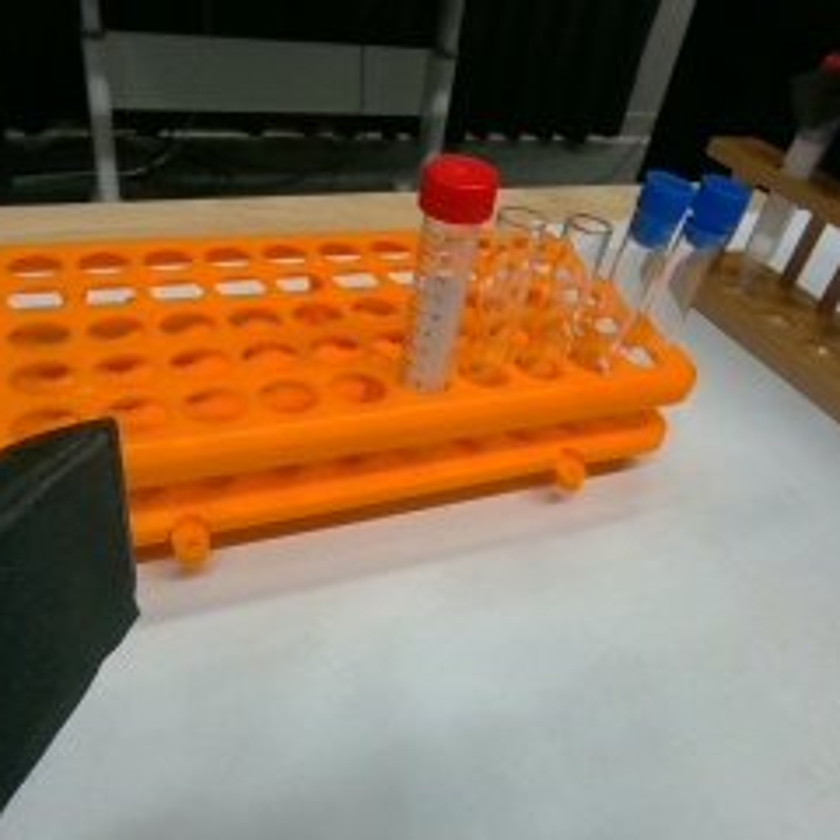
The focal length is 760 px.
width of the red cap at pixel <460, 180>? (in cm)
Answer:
2 cm
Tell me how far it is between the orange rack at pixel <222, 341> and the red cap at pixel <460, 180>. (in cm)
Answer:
10 cm
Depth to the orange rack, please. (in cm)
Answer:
25 cm
